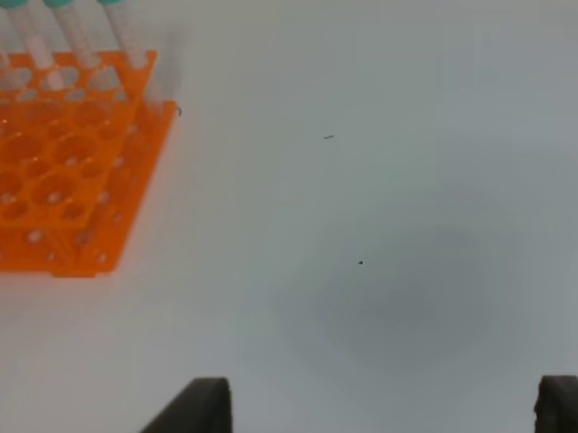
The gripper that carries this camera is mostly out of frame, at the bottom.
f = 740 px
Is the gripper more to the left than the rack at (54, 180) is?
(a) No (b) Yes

a

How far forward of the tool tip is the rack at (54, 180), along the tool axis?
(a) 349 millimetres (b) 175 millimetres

a

